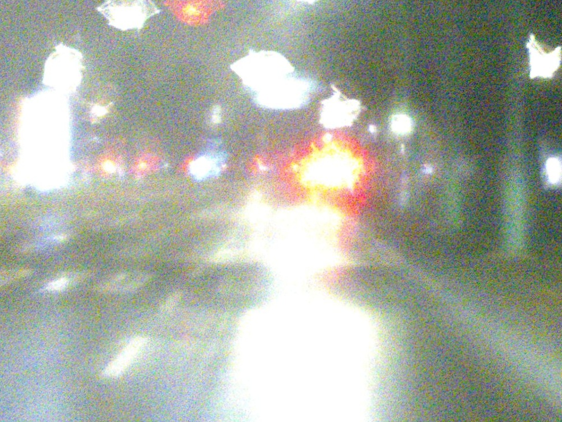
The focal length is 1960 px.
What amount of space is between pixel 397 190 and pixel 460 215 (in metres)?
1.48

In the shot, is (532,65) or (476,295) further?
(532,65)

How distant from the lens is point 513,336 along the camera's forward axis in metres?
16.4

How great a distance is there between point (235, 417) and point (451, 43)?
369 inches

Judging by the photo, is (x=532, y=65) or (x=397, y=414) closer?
(x=532, y=65)

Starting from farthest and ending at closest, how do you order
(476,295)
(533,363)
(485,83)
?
(485,83)
(476,295)
(533,363)

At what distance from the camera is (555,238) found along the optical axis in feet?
91.1

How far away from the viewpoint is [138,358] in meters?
15.2

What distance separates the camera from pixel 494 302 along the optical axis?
20110mm

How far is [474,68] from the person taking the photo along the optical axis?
37879 mm

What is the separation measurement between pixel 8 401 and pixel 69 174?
34737mm

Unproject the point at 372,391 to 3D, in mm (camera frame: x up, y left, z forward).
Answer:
(-3943, -2019, 43167)

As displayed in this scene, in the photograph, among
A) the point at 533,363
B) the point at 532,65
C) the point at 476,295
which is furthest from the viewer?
the point at 532,65

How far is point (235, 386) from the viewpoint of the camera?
142 ft

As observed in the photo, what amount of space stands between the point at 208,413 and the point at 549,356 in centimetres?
2888

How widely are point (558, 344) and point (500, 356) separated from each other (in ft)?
3.19

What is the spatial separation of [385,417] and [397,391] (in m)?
0.61

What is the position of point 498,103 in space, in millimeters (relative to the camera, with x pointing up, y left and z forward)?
(2327, -4720, 42586)

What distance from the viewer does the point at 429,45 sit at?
49.0 meters

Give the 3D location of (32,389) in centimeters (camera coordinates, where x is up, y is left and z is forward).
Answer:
(-386, 544, 4316)

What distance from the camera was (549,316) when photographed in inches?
702

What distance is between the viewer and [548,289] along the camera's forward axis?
2191 centimetres

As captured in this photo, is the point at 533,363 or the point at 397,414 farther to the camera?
the point at 397,414
